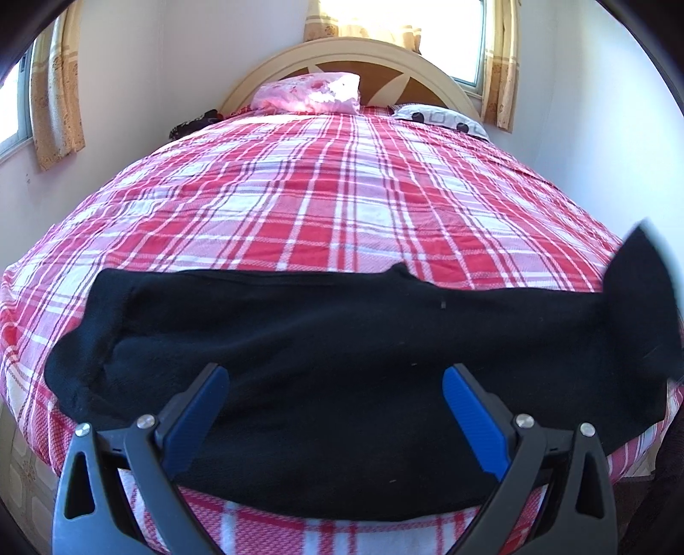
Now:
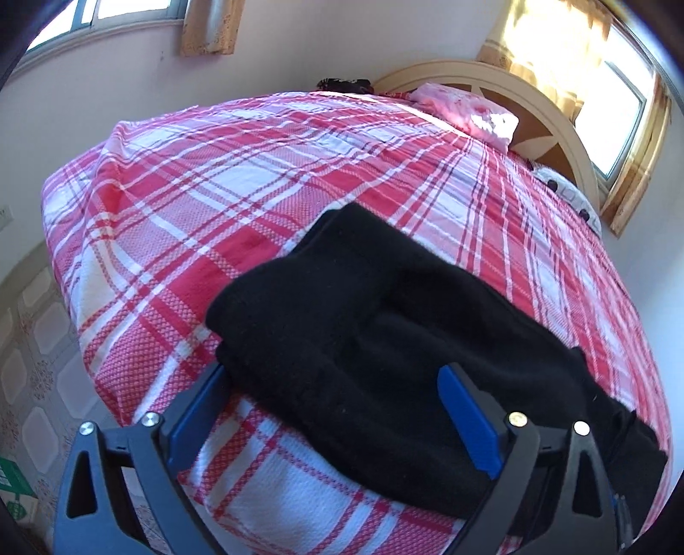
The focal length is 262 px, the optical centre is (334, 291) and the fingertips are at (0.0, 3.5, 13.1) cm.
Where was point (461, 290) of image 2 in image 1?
[175, 291]
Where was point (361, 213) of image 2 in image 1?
[105, 274]
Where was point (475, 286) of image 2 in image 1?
[191, 279]
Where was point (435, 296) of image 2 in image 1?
[154, 307]
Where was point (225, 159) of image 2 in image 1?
[63, 270]
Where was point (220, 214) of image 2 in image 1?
[61, 316]
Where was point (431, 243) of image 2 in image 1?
[191, 256]
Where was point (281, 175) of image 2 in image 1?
[92, 265]
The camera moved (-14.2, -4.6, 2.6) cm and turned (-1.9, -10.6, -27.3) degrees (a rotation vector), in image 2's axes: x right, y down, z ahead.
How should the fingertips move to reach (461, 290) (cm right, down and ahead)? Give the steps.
Same point in image 1: (175, 291)
Lens distortion: too large to triangulate
Estimated depth ≈ 14.3 cm
Right of the camera ≈ 7.5 cm
Down from the camera ≈ 0.0 cm
Offset = (right, down, depth) − fingertips = (7.5, 0.0, 14.3) − (0.0, 3.5, 13.1) = (7.5, -3.5, 1.2) cm
Is that point where the fingertips would close? no
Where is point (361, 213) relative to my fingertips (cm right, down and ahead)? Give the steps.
Same point in image 1: (105, 274)
Lens distortion: too large to triangulate
Estimated depth ≈ 15.0 cm
Right of the camera = (x − centre x) × depth / focal length = (361 − 334) × 15.0 / 262 = 1.5 cm
Down from the camera = (y − centre y) × depth / focal length = (213 − 291) × 15.0 / 262 = -4.5 cm
Offset = (right, down, depth) − fingertips = (1.5, -4.5, 15.0) − (0.0, 3.5, 13.1) = (1.5, -8.0, 1.9) cm
Is that point where the fingertips would close? no
